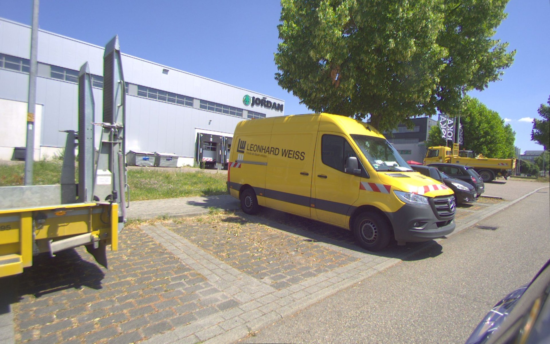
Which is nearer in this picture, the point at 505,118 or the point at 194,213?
the point at 194,213

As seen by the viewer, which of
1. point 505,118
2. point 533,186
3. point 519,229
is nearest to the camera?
point 519,229

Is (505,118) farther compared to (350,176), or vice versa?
(505,118)

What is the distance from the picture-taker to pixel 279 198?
22.7 feet

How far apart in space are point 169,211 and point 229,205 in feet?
5.89

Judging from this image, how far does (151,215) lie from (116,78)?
12.5ft

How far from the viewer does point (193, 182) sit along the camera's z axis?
1229cm

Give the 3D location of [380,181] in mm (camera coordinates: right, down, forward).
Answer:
(1924, 225, 5007)

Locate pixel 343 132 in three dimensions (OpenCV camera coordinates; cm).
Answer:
(144, -70, 568)

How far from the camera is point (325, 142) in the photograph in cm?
601

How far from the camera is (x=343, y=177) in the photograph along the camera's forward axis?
5561mm

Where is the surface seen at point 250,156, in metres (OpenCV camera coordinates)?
(-0.57, -0.31, 7.83)

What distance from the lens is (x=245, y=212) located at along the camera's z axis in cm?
768

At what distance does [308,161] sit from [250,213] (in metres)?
2.41

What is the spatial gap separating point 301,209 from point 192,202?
365cm

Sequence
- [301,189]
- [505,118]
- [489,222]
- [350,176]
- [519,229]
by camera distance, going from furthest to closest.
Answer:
[505,118] > [489,222] > [519,229] > [301,189] > [350,176]

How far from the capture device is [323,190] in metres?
5.92

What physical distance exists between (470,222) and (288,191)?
5036 millimetres

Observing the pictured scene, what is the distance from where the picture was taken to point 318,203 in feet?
19.6

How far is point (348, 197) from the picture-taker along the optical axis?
5481mm

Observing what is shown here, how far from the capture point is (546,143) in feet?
99.5

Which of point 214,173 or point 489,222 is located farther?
point 214,173

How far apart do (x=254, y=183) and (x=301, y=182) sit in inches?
65.5
